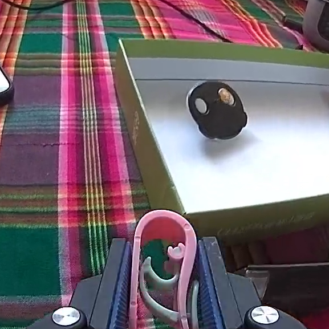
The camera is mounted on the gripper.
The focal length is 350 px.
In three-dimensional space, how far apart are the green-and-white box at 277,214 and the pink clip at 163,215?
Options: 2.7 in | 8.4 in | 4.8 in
2.7 in
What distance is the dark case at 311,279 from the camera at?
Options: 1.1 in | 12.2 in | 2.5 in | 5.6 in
5.6 in
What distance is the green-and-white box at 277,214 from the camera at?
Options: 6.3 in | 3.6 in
6.3 in
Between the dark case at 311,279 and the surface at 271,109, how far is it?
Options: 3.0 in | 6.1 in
6.1 in
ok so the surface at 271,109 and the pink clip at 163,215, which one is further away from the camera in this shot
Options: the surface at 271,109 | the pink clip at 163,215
the surface at 271,109
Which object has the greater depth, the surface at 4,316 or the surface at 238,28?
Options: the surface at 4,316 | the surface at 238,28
the surface at 238,28
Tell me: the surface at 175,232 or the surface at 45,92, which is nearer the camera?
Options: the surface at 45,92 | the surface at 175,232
the surface at 175,232
